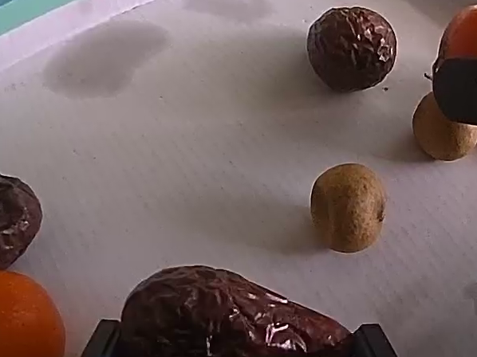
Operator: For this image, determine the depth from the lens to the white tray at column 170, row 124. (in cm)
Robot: 18.7 centimetres
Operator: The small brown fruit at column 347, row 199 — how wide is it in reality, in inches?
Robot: 0.9 inches
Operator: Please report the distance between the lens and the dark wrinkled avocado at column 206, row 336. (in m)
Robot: 0.102 metres
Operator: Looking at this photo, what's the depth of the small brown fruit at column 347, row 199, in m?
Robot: 0.139 metres
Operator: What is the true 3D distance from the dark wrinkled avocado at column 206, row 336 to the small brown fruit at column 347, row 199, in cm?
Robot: 6.1 centimetres
